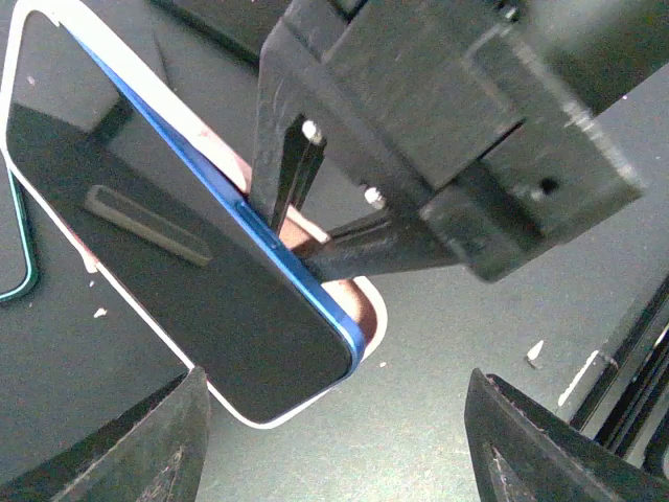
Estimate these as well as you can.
Q1. How far from the tips of my gripper is the blue phone at (172, 229)?
A) 238 mm
B) 78 mm
C) 136 mm
D) 44 mm
A1. B

